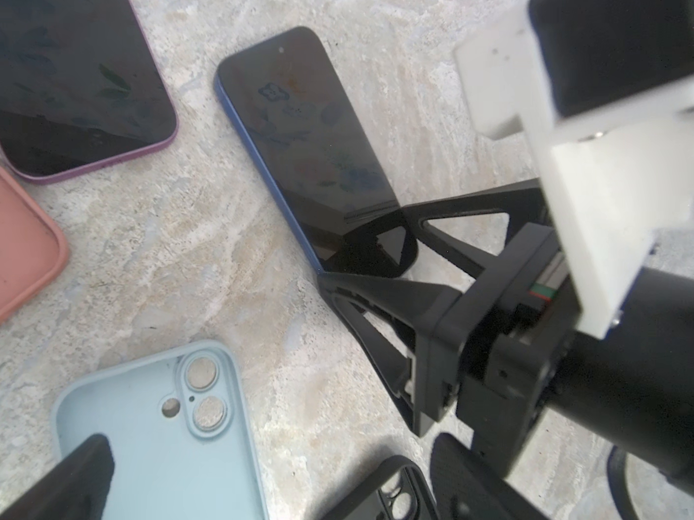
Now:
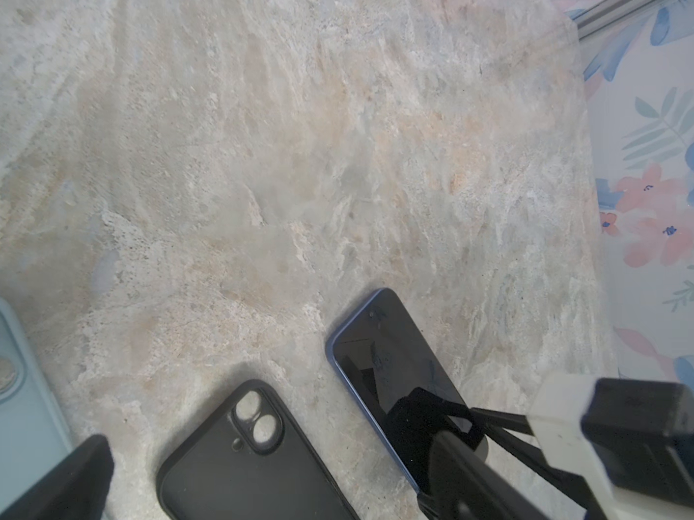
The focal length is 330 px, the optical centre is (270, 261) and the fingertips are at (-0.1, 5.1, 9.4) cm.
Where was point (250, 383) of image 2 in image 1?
[397, 460]
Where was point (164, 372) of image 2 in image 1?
[327, 432]
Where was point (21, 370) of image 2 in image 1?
[229, 411]
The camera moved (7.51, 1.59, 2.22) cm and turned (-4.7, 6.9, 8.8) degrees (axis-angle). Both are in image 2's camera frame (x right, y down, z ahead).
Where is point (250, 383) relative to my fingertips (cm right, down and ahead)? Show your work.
Same point in image 1: (397, 460)
Lens distortion: small
Without the rotation = (397, 460) rotated by (4.7, -6.9, -8.8) degrees = (373, 401)
Parallax in x = 373 - 250 = 123 px
Pixels from centre = 373 - 270 = 103 px
Depth = (focal length * move right - pixels from centre * move ahead) / parallax = (330 * 7.51 - 103 * 2.22) / 123 = (2478.3 - 228.66) / 123 = 2249.64 / 123 = 18.3 cm
Right of the camera ~ -1.1 cm
Down from the camera ~ 6.3 cm
From the fingertips = (right, down, depth) - fingertips = (-1.1, 6.3, 18.3) - (-0.1, 5.1, 9.4) = (-1.0, 1.2, 8.9) cm
Between the fingers? no
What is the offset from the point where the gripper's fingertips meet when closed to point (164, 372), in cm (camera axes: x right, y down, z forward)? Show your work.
Same point in image 1: (327, 432)
Lens distortion: small
Without the rotation = (327, 432) rotated by (4.7, -6.9, -8.8) degrees = (308, 389)
Parallax in x = 308 - 164 = 144 px
Pixels from centre = 308 - 270 = 38 px
Depth = (focal length * move right - pixels from centre * move ahead) / parallax = (330 * 7.51 - 38 * 2.22) / 144 = (2478.3 - 84.36) / 144 = 2393.94 / 144 = 16.6 cm
Right of the camera ~ -5.4 cm
Down from the camera ~ 5.2 cm
From the fingertips = (right, down, depth) - fingertips = (-5.4, 5.2, 16.6) - (-0.1, 5.1, 9.4) = (-5.3, 0.1, 7.2) cm
Between the fingers? no
